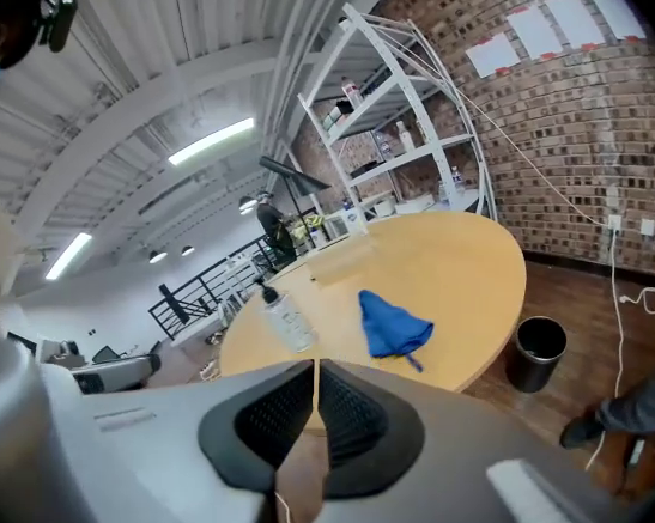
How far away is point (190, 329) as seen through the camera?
2820 mm

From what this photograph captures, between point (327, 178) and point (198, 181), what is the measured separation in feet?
8.723

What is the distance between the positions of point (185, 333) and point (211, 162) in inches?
129.78

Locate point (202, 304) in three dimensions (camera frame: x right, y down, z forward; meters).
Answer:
(-2.444, 0.826, 3.055)

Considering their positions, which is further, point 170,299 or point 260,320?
point 170,299

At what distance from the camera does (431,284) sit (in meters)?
0.334

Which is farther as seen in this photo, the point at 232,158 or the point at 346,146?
the point at 232,158

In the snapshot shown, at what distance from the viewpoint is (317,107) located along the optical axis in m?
2.039

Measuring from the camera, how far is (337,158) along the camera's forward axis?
59.15 inches

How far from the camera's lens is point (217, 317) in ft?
9.022

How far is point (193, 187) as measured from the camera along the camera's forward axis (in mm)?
3128

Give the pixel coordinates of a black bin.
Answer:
(538, 352)

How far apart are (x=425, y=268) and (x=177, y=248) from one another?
17.358 ft

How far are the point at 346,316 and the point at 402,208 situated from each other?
3.896 feet

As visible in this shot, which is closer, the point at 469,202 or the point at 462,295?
the point at 462,295

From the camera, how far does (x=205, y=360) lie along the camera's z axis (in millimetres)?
1819

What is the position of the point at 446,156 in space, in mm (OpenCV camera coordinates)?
(929, -834, 1188)

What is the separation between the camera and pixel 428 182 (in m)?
1.466
